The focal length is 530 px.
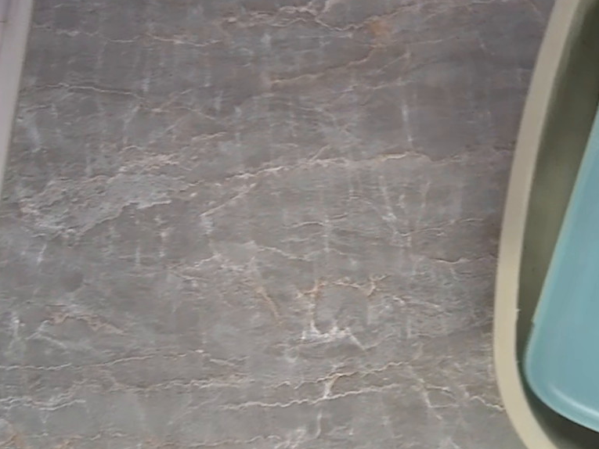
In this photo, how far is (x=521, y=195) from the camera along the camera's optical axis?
20.8 cm

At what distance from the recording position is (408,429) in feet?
0.862

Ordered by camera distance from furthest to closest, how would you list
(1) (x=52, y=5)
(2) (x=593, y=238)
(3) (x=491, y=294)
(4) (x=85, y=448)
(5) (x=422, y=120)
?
(1) (x=52, y=5) → (4) (x=85, y=448) → (5) (x=422, y=120) → (3) (x=491, y=294) → (2) (x=593, y=238)

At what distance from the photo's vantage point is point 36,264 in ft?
1.143

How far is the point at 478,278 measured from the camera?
0.879 ft

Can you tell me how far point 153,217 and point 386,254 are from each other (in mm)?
140

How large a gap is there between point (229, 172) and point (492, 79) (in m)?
0.155

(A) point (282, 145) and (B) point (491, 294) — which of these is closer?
(B) point (491, 294)

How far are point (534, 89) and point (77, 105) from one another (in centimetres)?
27.2

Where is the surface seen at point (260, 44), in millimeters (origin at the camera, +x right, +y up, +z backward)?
(-19, 95, -332)

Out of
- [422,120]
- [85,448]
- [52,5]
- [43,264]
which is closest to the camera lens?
[422,120]

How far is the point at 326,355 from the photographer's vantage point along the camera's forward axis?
284mm

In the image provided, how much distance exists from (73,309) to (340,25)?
22.1 centimetres

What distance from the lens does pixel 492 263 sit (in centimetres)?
26.7

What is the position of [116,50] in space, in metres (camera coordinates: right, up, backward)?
(-0.107, 0.096, -0.360)

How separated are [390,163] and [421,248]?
0.157 ft

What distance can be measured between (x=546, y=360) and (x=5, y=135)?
34.6 centimetres

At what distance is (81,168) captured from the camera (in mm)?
352

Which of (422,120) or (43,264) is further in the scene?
(43,264)

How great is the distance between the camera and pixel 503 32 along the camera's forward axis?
0.952ft

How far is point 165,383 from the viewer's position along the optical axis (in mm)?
308

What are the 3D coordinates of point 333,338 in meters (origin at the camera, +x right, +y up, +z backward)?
(0.020, -0.059, -0.284)

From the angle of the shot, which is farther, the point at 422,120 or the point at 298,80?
the point at 298,80
